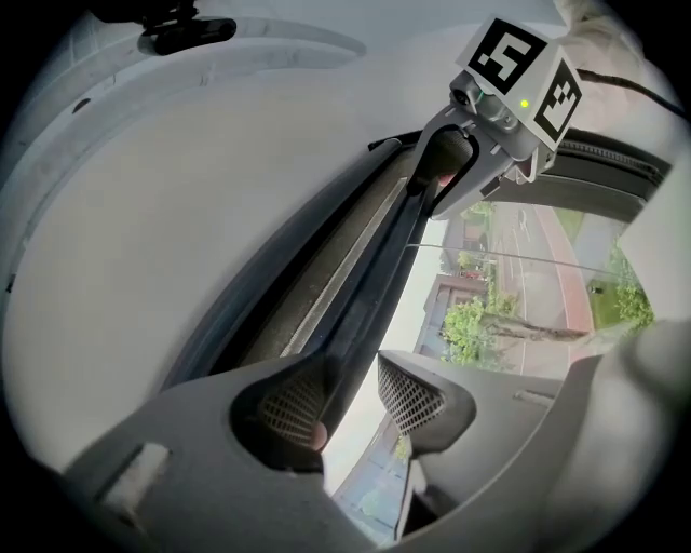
Operator: Depth to the spot at (474,196), please. Use a full sentence.
Robot: In camera coordinates, the spot at (474,196) has a depth of 11.3 cm.
Operator: Not the pixel distance, the real one: how far is the spot at (247,190) from the spot at (310,191)? Use a full sentence.
Robot: The distance from the spot at (247,190) to the spot at (310,191) is 12.0 cm.
Operator: Which is more close to camera, the spot at (310,191) or the spot at (341,334)? Use a full sentence.
Robot: In the depth comparison of the spot at (310,191) and the spot at (341,334), the closer one is the spot at (341,334).
Operator: How much extra depth does the spot at (249,189) have over the spot at (334,401)? Use a full sentence.
Robot: The range offset of the spot at (249,189) beyond the spot at (334,401) is 11.5 cm.
Operator: How far does the camera sit from the spot at (468,169)? Use a full sentence.
Robot: The depth of the spot at (468,169) is 11.2 cm.
Operator: Please compute the straight-line distance between the spot at (474,196) and the spot at (334,401). Use a full sentence.
Robot: In the real scene, the spot at (474,196) and the spot at (334,401) are separated by 19.0 cm, point to point.
Operator: Report the depth value at the spot at (247,190). Use a full sentence.
Robot: In this image, the depth of the spot at (247,190) is roughly 19.9 cm.
